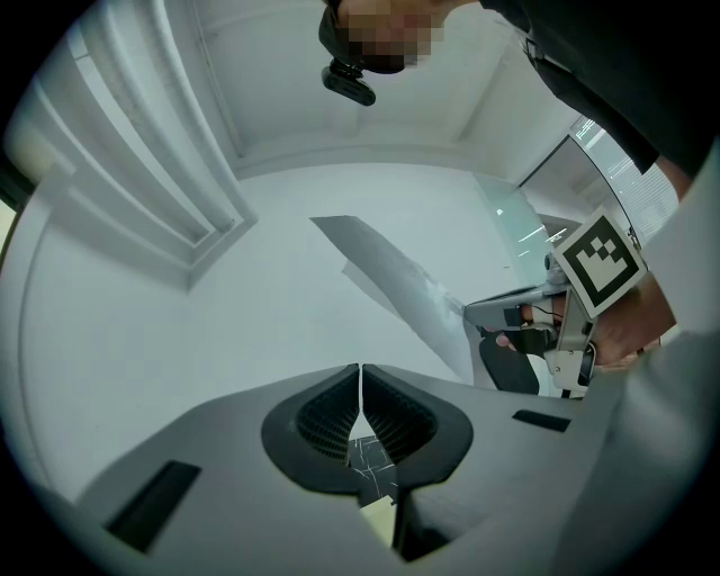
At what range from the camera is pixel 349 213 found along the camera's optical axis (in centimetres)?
113.7

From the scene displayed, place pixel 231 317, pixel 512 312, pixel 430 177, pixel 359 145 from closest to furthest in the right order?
pixel 512 312
pixel 231 317
pixel 430 177
pixel 359 145

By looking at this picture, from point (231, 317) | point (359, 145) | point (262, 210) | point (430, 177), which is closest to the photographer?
point (231, 317)

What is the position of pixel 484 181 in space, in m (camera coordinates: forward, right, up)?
(1.516, 1.443, 1.215)

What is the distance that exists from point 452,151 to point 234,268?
2781 mm

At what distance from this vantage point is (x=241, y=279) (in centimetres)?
92.4

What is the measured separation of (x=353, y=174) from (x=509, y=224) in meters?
1.610

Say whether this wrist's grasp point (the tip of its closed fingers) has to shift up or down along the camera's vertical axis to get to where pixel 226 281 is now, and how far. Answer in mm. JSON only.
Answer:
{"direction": "up", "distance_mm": 82}

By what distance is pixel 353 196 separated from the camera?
1.190 metres

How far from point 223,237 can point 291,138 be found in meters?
1.474

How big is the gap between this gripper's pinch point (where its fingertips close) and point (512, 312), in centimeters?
17.4

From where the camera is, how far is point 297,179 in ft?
3.934

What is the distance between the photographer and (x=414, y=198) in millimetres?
1254

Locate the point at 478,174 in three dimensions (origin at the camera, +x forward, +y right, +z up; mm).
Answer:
(1543, 1404, 1318)

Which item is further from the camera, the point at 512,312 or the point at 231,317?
the point at 231,317

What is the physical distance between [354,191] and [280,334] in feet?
3.690

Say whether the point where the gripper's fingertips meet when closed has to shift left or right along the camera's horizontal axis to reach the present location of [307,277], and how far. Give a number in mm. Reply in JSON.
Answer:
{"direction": "left", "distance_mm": 314}

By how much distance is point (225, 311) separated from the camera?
2.811ft

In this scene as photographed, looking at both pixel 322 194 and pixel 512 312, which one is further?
pixel 322 194

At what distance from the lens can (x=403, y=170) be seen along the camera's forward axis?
1.356m

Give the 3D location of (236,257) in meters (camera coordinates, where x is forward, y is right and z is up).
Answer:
(0.962, -0.804, 0.192)

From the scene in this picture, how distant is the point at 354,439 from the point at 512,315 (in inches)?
35.57

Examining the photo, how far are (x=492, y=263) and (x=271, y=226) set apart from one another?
169.4cm

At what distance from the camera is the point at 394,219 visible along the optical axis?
3.809 ft

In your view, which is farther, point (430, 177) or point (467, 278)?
point (430, 177)

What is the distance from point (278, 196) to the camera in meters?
1.131

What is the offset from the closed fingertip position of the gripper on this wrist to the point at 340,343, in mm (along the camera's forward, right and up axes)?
(774, -112, -257)
